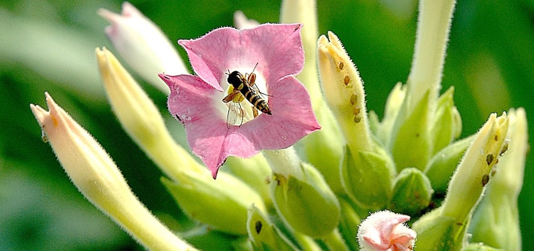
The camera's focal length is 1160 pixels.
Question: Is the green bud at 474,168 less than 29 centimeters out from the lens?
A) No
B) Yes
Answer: B

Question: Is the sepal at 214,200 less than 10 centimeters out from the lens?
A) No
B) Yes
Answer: A

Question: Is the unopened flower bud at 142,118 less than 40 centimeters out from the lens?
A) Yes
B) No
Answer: A

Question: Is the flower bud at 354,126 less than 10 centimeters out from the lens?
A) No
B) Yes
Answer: A

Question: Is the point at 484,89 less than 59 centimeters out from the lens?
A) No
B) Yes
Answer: B

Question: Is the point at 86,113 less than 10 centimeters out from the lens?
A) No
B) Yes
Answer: A

